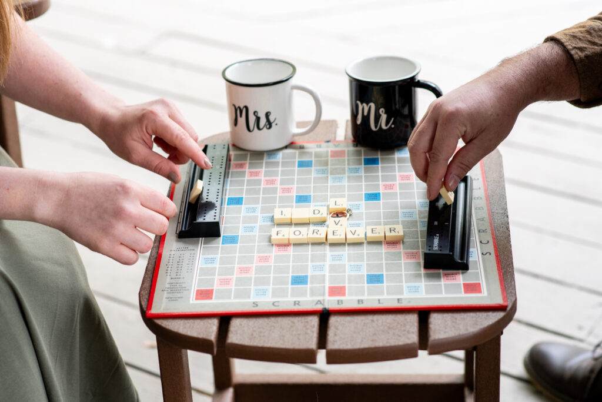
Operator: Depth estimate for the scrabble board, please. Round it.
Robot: 97 centimetres from the camera.
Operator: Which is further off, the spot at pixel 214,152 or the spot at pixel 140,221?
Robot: It would be the spot at pixel 214,152.
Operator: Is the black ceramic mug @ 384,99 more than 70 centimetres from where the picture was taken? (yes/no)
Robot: Yes.
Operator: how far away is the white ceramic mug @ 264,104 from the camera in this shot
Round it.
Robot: Looks like 112 centimetres.
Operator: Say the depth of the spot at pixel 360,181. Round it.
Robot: Depth: 108 centimetres.
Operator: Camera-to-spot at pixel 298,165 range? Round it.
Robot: Depth: 112 centimetres.
